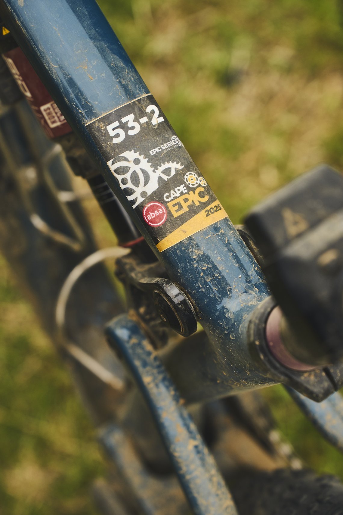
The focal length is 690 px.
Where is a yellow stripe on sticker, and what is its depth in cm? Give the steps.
Pixel: (194, 225)
Opposite edges: (158, 248), (222, 207)
Size in pixels = sqrt((222 - 158)^2 + (248 - 207)^2) = 76 px
Real size ≈ 4.3 cm
Distance = focal length * real size / size in pixels = 690 * 4.3 / 76 = 39.0 cm
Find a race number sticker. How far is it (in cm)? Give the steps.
Pixel: (155, 172)
Opposite edges: (114, 110), (195, 232)
Size in pixels = sqrt((195 - 114)^2 + (232 - 110)^2) = 146 px
Real size ≈ 8.1 cm
Distance = focal length * real size / size in pixels = 690 * 8.1 / 146 = 38.3 cm
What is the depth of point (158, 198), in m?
0.378
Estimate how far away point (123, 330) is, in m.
0.449
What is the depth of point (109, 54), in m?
0.388
